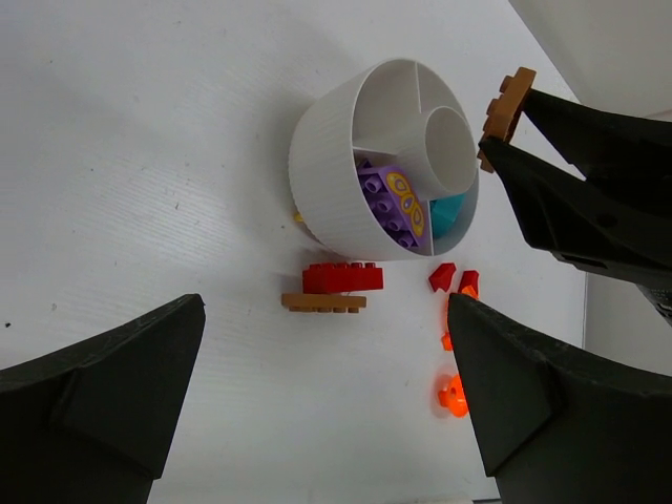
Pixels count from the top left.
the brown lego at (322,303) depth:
31.7 cm
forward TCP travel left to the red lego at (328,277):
10.7 cm
